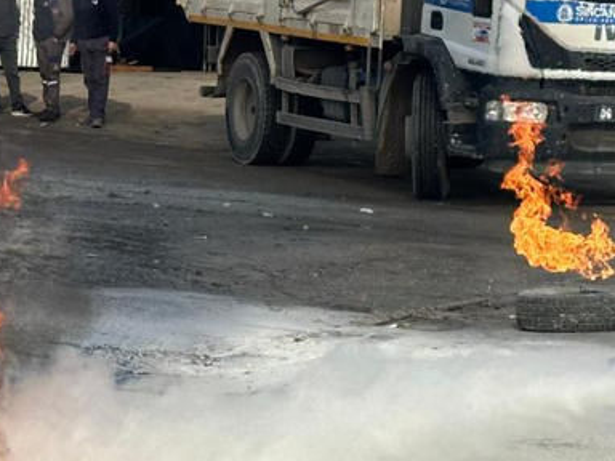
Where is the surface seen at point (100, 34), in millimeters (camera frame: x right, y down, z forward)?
(-2363, -2232, 23311)

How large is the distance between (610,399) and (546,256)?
748 cm

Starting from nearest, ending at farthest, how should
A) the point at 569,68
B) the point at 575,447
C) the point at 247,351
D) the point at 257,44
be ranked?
the point at 575,447
the point at 247,351
the point at 569,68
the point at 257,44

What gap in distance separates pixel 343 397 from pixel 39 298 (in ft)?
10.8

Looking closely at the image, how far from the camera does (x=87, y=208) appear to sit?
16242 millimetres

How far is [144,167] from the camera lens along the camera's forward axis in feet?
64.9

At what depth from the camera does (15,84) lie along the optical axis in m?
24.3

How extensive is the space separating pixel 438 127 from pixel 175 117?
8.17 m

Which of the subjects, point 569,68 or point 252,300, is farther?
point 569,68

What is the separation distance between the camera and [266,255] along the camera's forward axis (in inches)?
557

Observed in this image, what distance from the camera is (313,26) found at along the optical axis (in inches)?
760

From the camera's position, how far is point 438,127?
1773 centimetres

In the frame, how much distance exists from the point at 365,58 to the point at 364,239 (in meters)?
3.99

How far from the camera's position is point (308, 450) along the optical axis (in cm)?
774

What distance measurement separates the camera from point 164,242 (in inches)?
572

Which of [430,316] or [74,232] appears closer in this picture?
[430,316]

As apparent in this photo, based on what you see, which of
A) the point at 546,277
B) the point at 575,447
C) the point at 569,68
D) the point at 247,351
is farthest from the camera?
the point at 569,68

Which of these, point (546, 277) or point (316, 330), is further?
point (546, 277)

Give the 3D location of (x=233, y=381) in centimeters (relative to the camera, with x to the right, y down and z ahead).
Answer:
(-35, 72, 965)

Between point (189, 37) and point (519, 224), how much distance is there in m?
19.2

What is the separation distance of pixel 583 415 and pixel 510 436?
375 millimetres

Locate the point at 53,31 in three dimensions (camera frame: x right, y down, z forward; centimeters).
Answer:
(-292, -229, 2357)

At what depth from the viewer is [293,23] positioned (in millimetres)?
19668
